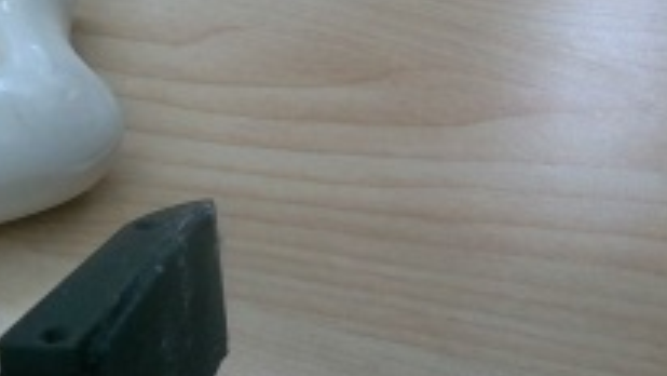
what is distance of pixel (x=354, y=192) to the camera
Report lengths in inches. Round it. Format: JSON
Answer:
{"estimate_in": 6}
Hey, which is nearer the camera, pixel (x=493, y=299) or pixel (x=202, y=21)? Format: JSON
Answer:
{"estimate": "pixel (x=493, y=299)"}
Figure out whether pixel (x=270, y=150) or pixel (x=27, y=280) is nearer the camera. Format: JSON
Answer:
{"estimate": "pixel (x=27, y=280)"}
How far off is pixel (x=532, y=254) from whoever took this picture in inches? Round it. Format: JSON
Answer:
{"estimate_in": 6}
What depth would a depth sensor at the camera report for pixel (x=361, y=345) in inches? Round it. Format: JSON
Answer:
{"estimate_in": 5}
